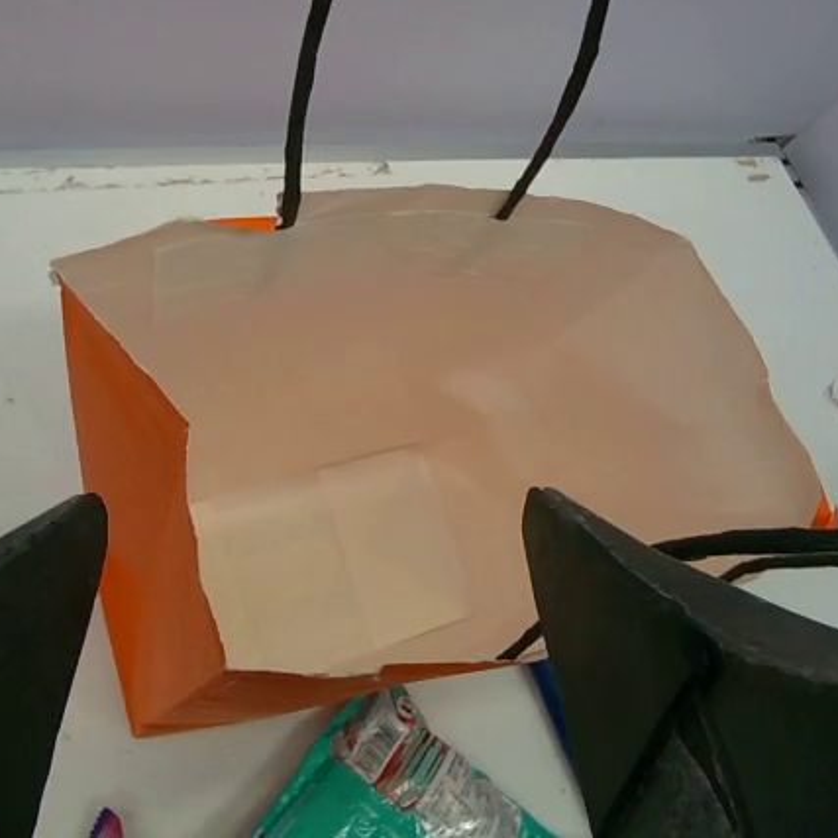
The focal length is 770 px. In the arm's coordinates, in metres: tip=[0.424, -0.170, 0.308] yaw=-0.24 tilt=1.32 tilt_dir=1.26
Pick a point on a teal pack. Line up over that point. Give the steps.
Teal pack: at (377, 778)
Spot straight below the gripper: (183, 665)
Gap right in the picture: about 0.098 m
Gap up in the picture: about -0.053 m
Picture right, in the arm's axes = (cos(yaw), sin(yaw)) = (cos(-0.24), sin(-0.24)) = (0.971, -0.238)
Picture up, in the arm's axes = (-sin(yaw), cos(yaw)) = (0.238, 0.971)
Move = gap right * picture right + gap up * picture up = 0.098 * (0.971, -0.238) + (-0.053) * (0.238, 0.971) = (0.083, -0.075) m
Goal = tip + move = (0.424, -0.170) + (0.083, -0.075) = (0.507, -0.245) m
Distance to move = sqrt(0.083^2 + (-0.075)^2) = 0.112 m
Lined up before the move (within 0.02 m)? 0.112 >= 0.02, so no
